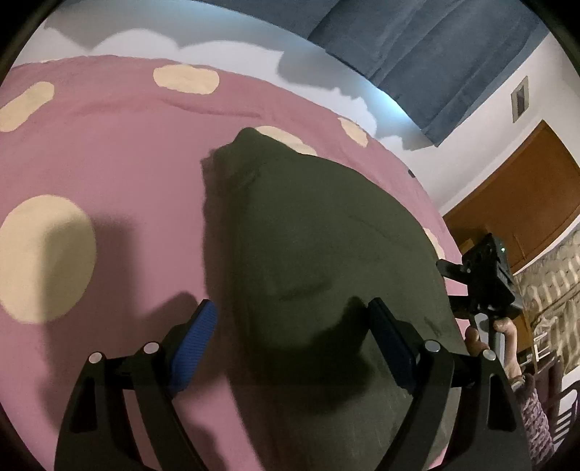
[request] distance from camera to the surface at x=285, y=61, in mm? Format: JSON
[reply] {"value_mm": 453}
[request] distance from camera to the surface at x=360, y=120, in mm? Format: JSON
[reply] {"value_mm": 716}
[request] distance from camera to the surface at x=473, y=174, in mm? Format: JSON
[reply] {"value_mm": 1391}
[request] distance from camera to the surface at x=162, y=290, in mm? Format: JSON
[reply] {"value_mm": 118}
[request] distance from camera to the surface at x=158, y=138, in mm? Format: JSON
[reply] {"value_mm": 169}
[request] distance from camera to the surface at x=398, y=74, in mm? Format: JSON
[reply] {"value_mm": 482}
